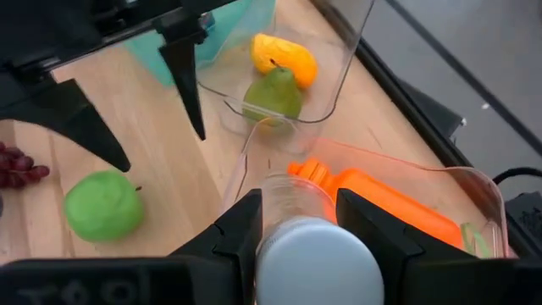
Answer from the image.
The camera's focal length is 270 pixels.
1. Would a depth camera at this viewpoint give the white cap at 318,269 a lesser depth reading than the orange bottle at 352,179?
Yes
2. If someone denied that the white cap at 318,269 is farther from the camera than the orange bottle at 352,179, would they be wrong or right?
Right
